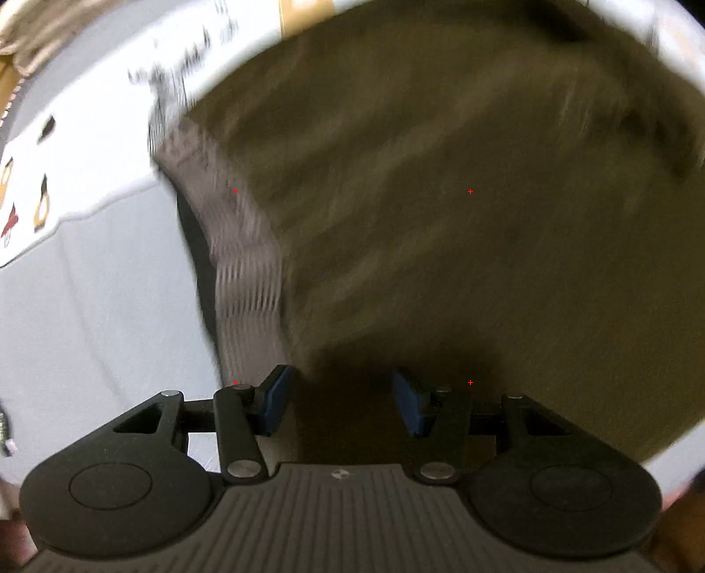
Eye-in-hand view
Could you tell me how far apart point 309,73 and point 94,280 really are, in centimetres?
They're about 25.0 centimetres apart.
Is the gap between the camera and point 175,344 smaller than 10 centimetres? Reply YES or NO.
NO
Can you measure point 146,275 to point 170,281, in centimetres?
Roughly 2.7 centimetres.
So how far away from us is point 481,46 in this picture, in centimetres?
Somewhere near 18.7 centimetres.
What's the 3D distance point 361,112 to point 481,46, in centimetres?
Best guess: 12.4 centimetres.
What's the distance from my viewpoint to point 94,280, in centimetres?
It's about 23.2 centimetres away.
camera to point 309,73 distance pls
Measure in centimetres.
20.7 centimetres, roughly.
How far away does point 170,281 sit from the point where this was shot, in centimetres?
It's 21.8 centimetres away.
